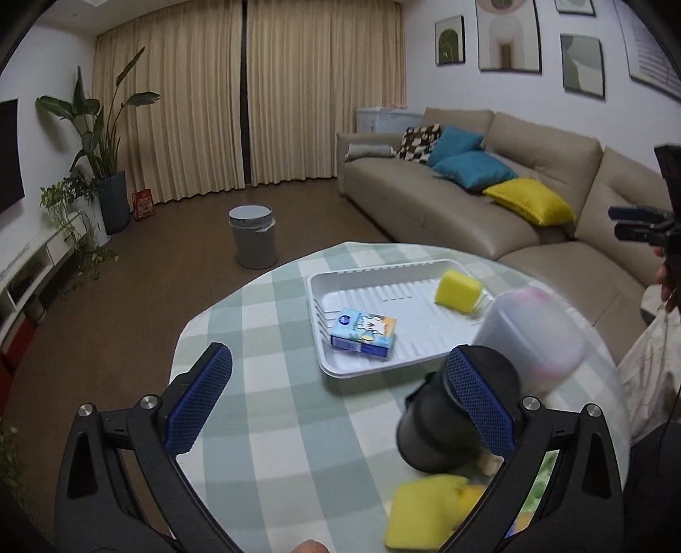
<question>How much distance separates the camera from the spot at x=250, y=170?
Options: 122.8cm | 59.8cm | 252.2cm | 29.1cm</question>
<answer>252.2cm</answer>
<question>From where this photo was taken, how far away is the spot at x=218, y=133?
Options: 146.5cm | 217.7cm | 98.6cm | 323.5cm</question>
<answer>217.7cm</answer>
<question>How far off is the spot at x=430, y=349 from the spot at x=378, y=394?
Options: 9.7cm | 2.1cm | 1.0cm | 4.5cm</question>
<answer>9.7cm</answer>
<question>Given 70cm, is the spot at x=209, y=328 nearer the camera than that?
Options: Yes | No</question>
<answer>Yes</answer>
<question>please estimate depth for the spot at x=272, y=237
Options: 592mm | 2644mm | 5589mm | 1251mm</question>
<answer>1251mm</answer>
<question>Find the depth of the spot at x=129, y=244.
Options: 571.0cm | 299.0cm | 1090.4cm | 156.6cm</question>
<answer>156.6cm</answer>
